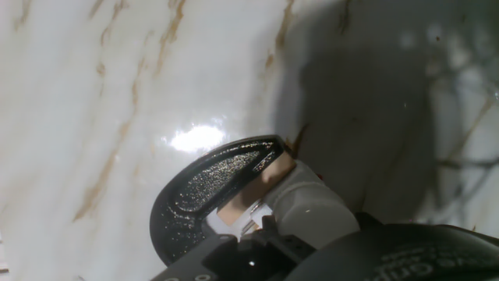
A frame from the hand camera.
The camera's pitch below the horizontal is 86 degrees.
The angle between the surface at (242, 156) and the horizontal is 6 degrees.
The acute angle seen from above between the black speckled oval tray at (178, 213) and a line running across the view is 45 degrees.
